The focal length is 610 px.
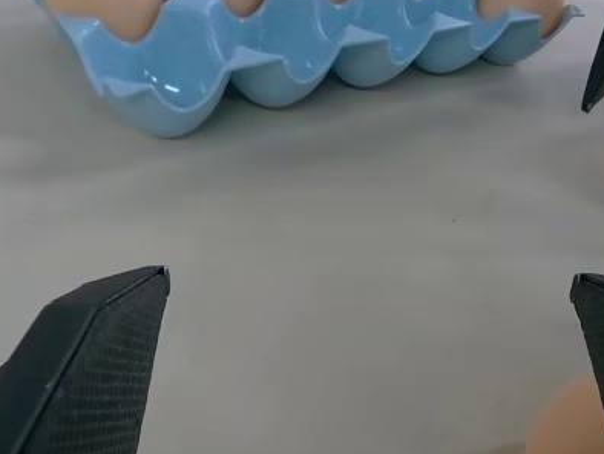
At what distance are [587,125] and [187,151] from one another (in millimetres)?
176

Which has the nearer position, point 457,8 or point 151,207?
point 151,207

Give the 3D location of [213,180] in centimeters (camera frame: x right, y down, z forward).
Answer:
(-3.0, -1.6, 21.0)

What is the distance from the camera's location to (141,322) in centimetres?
8.8

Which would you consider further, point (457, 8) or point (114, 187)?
point (457, 8)

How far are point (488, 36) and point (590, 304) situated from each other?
0.665 feet

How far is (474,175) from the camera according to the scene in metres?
0.23

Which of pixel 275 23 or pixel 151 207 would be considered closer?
pixel 151 207

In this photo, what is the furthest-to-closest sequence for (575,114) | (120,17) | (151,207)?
(575,114) → (120,17) → (151,207)

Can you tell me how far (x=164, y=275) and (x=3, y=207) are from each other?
117 mm

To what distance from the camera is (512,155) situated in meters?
0.24

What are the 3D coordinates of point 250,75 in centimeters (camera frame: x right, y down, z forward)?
(-1.8, -5.4, 22.2)

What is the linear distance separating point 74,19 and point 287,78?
7.9 cm

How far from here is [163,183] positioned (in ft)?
0.68

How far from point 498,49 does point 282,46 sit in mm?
110

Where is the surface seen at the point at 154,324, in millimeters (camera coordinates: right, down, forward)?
(-23, 15, 93)

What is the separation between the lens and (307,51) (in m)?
0.25

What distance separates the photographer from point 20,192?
0.20 m

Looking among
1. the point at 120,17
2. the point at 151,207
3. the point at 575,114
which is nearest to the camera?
the point at 151,207

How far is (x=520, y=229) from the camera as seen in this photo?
20.4cm

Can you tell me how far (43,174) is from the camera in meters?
0.20

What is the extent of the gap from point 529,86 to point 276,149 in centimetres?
14.1

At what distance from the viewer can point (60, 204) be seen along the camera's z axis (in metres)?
0.19
